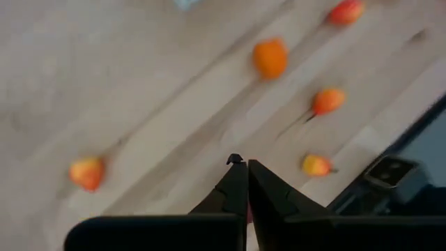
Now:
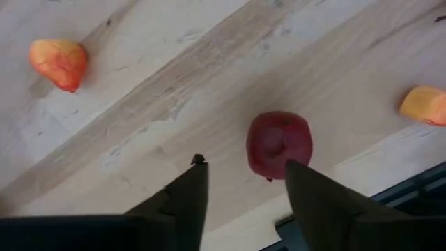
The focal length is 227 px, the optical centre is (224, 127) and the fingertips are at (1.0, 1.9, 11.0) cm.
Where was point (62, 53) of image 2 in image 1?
[91, 167]
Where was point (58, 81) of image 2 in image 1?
[86, 184]
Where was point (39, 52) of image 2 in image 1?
[76, 170]
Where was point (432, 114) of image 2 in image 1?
[316, 170]
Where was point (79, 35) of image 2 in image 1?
[98, 152]
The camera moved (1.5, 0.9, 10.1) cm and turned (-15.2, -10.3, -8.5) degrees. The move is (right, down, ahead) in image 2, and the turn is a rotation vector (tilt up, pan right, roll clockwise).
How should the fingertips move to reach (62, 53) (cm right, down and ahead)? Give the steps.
Same point in image 1: (91, 167)
Lens distortion: small
With the camera's turn undone = (91, 167) rotated by (15.2, 10.3, 8.5) degrees = (141, 90)
Disparity in x = 141 - 62 = 79 px
Pixels from centre = 141 - 224 = -83 px
Depth = (focal length * move right - pixels from centre * move ahead) / disparity = (227 * 1.5 - (-83) * 10.1) / 79 = (340.5 - (-838.3)) / 79 = 1178.8 / 79 = 14.9 cm
Right of the camera ~ -10.8 cm
Down from the camera ~ -5.0 cm
Offset = (right, down, depth) - fingertips = (-10.8, -5.0, 14.9) - (1.0, 1.9, 11.0) = (-11.8, -6.9, 3.9) cm
Would closing now pinch that exact spot? no
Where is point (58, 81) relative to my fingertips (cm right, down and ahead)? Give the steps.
Same point in image 1: (86, 184)
Lens distortion: small
With the camera's turn undone = (86, 184) rotated by (15.2, 10.3, 8.5) degrees = (137, 105)
Disparity in x = 137 - 58 = 79 px
Pixels from centre = 137 - 224 = -87 px
Depth = (focal length * move right - pixels from centre * move ahead) / disparity = (227 * 1.5 - (-87) * 10.1) / 79 = (340.5 - (-878.7)) / 79 = 1219.2 / 79 = 15.4 cm
Right of the camera ~ -11.4 cm
Down from the camera ~ -3.2 cm
Offset = (right, down, depth) - fingertips = (-11.4, -3.2, 15.4) - (1.0, 1.9, 11.0) = (-12.4, -5.1, 4.4) cm
Would closing now pinch that exact spot? no
